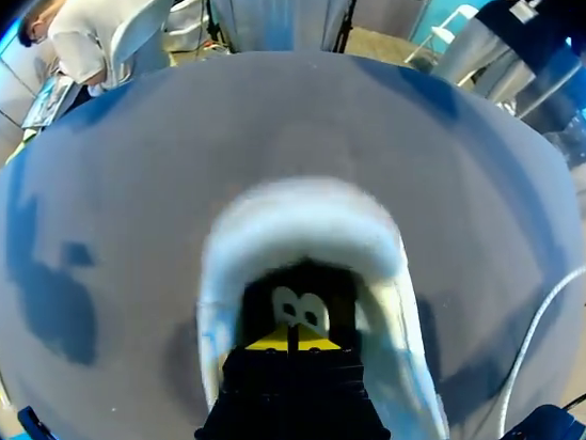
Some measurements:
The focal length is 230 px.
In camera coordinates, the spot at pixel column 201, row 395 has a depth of 12.7 centimeters.
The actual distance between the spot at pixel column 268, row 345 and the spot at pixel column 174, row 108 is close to 22.9 centimeters.
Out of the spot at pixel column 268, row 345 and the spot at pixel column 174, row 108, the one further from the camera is the spot at pixel column 174, row 108.
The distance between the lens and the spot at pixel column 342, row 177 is 17.3 centimeters.
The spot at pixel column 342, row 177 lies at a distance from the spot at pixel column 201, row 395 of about 20.9 centimeters.
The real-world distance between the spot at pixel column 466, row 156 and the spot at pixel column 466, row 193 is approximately 5.0 centimeters.
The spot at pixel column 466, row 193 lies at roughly 17.7 centimeters from the camera.
